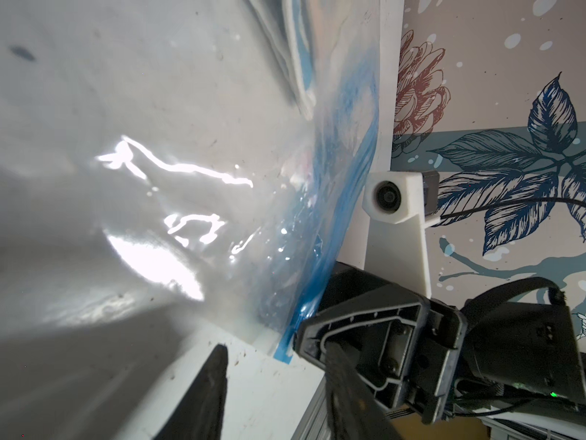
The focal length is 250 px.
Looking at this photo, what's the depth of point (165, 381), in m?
0.090

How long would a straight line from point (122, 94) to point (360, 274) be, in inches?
6.8

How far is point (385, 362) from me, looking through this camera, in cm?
15.3

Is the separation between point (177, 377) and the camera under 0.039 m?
no

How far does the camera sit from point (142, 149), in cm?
7.1

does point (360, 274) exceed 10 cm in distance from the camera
yes

